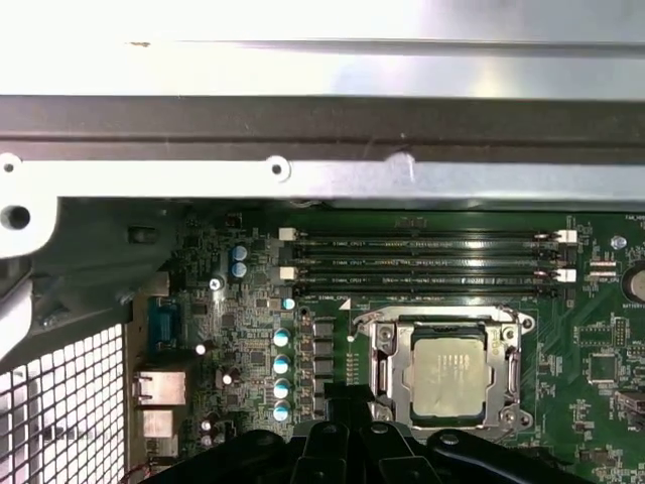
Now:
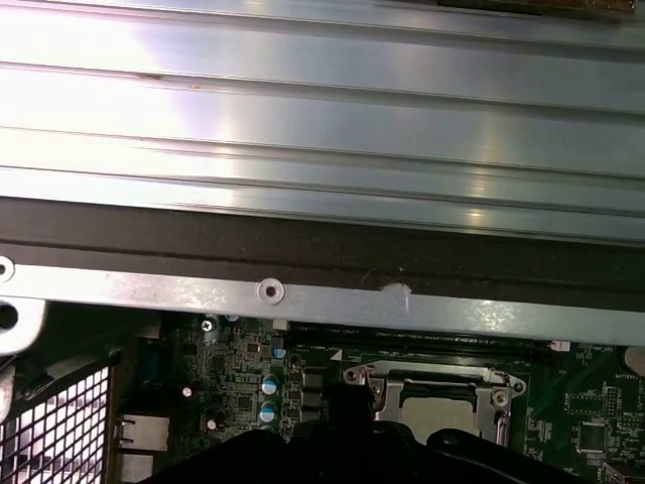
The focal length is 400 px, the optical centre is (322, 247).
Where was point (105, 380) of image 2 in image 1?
[119, 337]
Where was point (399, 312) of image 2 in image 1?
[404, 181]
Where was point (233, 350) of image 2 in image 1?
[242, 307]
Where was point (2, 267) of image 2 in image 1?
[10, 166]
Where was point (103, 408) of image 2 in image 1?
[120, 365]
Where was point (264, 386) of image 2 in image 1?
[276, 339]
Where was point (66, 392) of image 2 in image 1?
[82, 343]
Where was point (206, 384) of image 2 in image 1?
[218, 342]
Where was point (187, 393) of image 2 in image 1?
[201, 351]
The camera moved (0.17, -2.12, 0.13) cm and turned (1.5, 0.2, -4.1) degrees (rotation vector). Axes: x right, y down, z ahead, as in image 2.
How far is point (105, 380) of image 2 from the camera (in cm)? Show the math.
Match in image 1: (119, 337)
Lens distortion: small
Without the rotation = (119, 337) rotated by (-1.5, -0.2, 4.1) degrees = (110, 333)
Disparity in y = 333 − 380 = -47 px
Pixels from centre = 333 − 247 = 86 px
Depth = (focal length × move down − pixels from centre × move ahead) / disparity = (400 × (-2.12) − 86 × 0.13) / (-47) = (-848 − 11.18) / (-47) = -859.18 / (-47) = 18.3 cm
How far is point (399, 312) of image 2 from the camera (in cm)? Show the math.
Match in image 1: (404, 181)
Lens distortion: small
Without the rotation = (404, 181) rotated by (-1.5, -0.2, 4.1) degrees = (406, 198)
Disparity in y = 198 − 312 = -114 px
Pixels from centre = 198 − 247 = -49 px
Depth = (focal length × move down − pixels from centre × move ahead) / disparity = (400 × (-2.12) − (-49) × 0.13) / (-114) = (-848 − (-6.37)) / (-114) = -841.63 / (-114) = 7.4 cm
